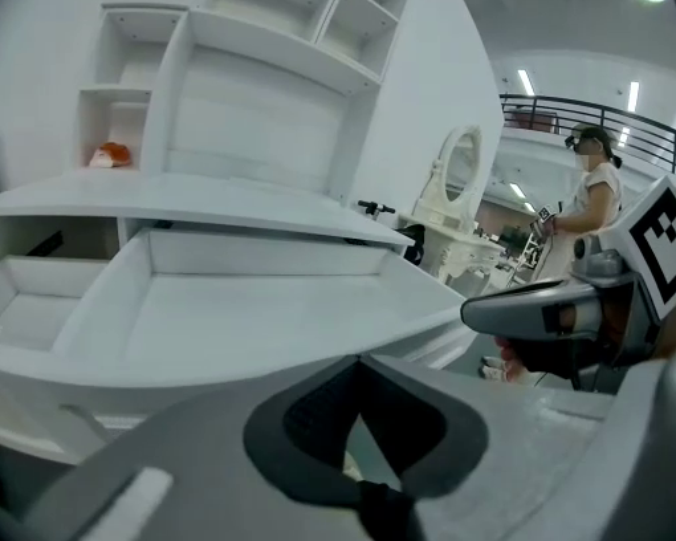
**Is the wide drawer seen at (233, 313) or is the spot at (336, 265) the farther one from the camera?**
the spot at (336, 265)

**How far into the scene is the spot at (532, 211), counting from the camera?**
4481 mm

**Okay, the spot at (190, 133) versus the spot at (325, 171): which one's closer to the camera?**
the spot at (190, 133)

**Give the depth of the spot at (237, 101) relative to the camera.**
577 mm

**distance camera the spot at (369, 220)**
597 mm

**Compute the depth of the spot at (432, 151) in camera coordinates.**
1102 mm

